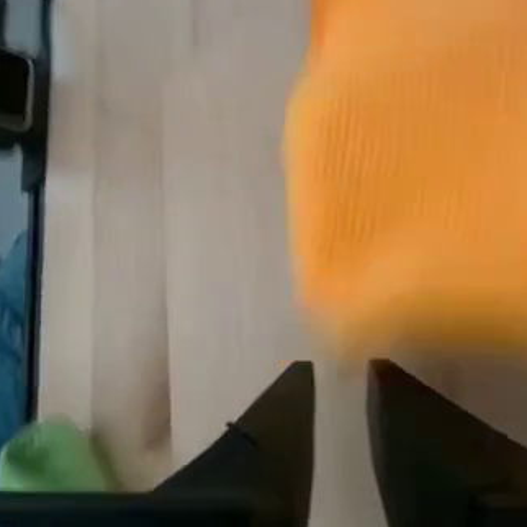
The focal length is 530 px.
Is the tool center point of the end effector to the right of the sage green towel at column 49, row 462?

yes

Would the fingertips overshoot the level of the sage green towel at column 49, row 462 were the gripper moved 80 mm forward along its axis?

yes

